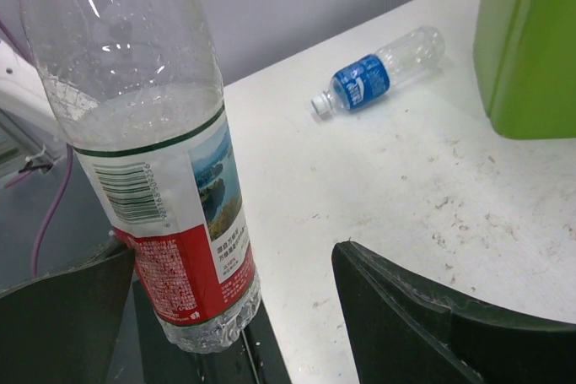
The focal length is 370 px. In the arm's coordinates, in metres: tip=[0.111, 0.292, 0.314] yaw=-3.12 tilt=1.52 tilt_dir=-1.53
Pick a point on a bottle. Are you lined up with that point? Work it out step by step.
Bottle: at (126, 63)
Spot straight below the gripper: (232, 246)
Gap right in the picture ≈ -0.008 m
Gap up in the picture ≈ 0.021 m
Picture right, in the arm's axes = (cos(yaw), sin(yaw)) = (cos(-3.12), sin(-3.12)) = (-1.000, -0.022)
Picture up, in the arm's axes = (-sin(yaw), cos(yaw)) = (0.022, -1.000)
Move = gap right * picture right + gap up * picture up = -0.008 * (-1.000, -0.022) + 0.021 * (0.022, -1.000) = (0.008, -0.021) m
New position = tip + move = (0.111, 0.292) + (0.008, -0.021) = (0.119, 0.271) m
Length of the move = sqrt(0.008^2 + (-0.021)^2) = 0.022 m
Lined up (within 0.02 m)? 0.022 >= 0.02, so no
